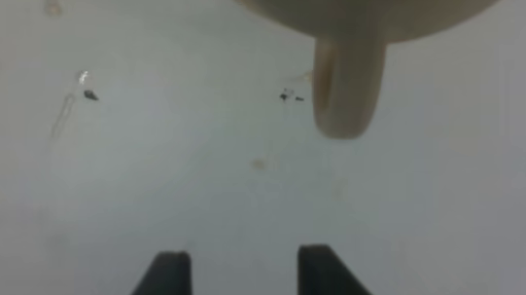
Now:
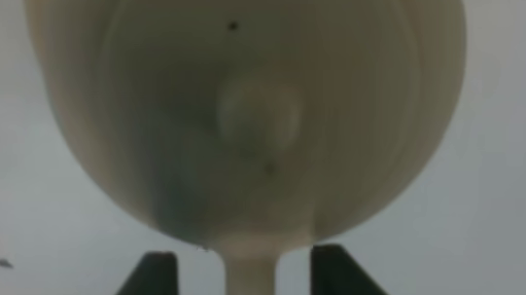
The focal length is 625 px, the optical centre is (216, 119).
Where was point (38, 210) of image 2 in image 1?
[129, 41]
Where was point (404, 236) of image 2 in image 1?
[478, 99]
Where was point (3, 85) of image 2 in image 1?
out of view
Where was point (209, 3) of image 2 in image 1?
out of view
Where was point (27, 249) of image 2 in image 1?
[114, 81]
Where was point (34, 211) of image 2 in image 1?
[125, 42]
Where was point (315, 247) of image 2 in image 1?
on the gripper
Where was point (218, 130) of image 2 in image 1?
out of view
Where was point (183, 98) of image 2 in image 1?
out of view
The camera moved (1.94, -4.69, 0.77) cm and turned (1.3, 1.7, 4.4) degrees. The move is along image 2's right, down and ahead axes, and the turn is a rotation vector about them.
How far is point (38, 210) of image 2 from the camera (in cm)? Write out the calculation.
Match in image 1: (129, 41)
Lens distortion: small
Corrected for the turn = (129, 41) rotated by (-1.3, -1.7, -4.4) degrees = (105, 63)
Disparity in y = 63 - 210 = -147 px
Pixels from centre = 63 - 119 = -56 px
Depth = (focal length × move down - pixels from centre × move ahead) / disparity = (625 × (-4.69) - (-56) × 0.77) / (-147) = (-2931.25 - (-43.12)) / (-147) = -2888.13 / (-147) = 19.6 cm
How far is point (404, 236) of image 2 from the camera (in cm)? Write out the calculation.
Match in image 1: (478, 99)
Lens distortion: small
Corrected for the turn = (478, 99) rotated by (-1.3, -1.7, -4.4) degrees = (455, 94)
Disparity in y = 94 - 236 = -142 px
Pixels from centre = 94 - 119 = -25 px
Depth = (focal length × move down - pixels from centre × move ahead) / disparity = (625 × (-4.69) - (-25) × 0.77) / (-142) = (-2931.25 - (-19.25)) / (-142) = -2912 / (-142) = 20.5 cm
